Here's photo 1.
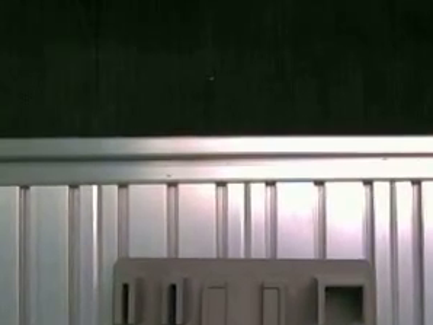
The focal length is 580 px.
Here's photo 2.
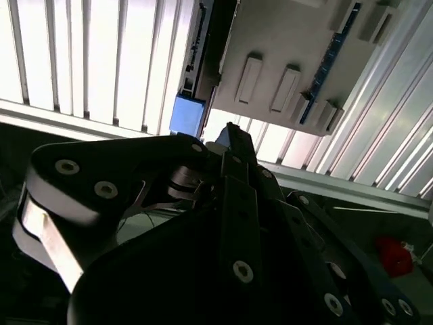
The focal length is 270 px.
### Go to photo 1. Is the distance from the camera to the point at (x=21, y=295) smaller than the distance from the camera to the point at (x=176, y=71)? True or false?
true

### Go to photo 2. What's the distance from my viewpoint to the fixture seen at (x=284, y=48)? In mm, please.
301 mm

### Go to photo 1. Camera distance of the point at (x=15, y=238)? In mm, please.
485 mm

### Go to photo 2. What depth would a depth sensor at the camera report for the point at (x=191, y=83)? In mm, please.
181 mm

